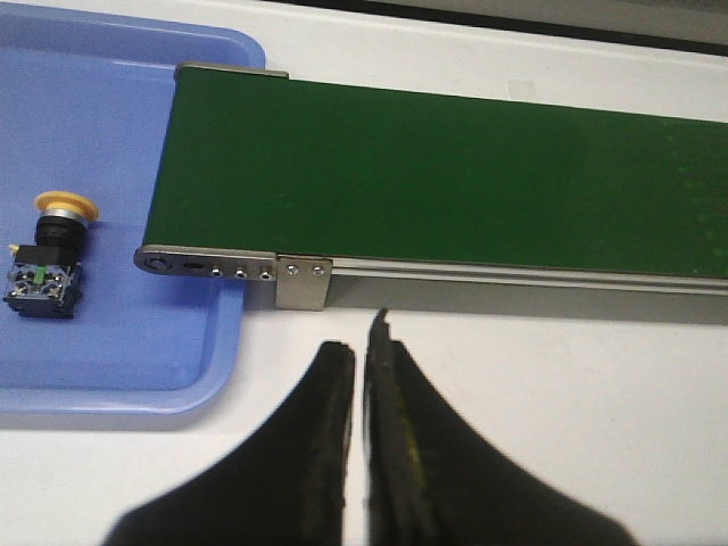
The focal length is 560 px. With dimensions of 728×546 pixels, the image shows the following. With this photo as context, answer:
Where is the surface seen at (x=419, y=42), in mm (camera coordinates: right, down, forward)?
(54, -204, 557)

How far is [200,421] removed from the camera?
1.120 ft

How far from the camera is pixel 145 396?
31.6 centimetres

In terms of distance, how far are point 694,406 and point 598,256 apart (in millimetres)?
140

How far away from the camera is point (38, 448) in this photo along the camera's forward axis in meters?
0.32

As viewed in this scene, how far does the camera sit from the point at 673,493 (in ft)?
1.20

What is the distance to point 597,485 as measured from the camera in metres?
0.36

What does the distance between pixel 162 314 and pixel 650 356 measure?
0.35m

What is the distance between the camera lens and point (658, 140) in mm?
428

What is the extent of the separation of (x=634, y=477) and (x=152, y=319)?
0.33 m

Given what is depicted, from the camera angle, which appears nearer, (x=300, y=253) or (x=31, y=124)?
(x=300, y=253)

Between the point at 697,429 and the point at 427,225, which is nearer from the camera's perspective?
the point at 427,225

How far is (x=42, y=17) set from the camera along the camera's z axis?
448mm

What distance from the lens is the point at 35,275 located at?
339 mm

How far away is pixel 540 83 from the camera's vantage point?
55.2cm

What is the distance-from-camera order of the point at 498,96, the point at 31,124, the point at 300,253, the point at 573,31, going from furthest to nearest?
the point at 573,31, the point at 498,96, the point at 31,124, the point at 300,253

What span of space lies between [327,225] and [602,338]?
8.99 inches

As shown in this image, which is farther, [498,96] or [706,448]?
[498,96]

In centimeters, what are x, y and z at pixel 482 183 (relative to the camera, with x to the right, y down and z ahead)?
(8.0, -4.4, 38.1)

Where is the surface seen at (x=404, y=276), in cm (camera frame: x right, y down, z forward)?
(2.5, 1.9, 35.2)

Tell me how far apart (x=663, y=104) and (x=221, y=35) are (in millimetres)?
429

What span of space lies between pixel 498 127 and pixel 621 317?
0.17 m

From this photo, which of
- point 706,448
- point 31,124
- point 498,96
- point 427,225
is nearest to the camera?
point 427,225
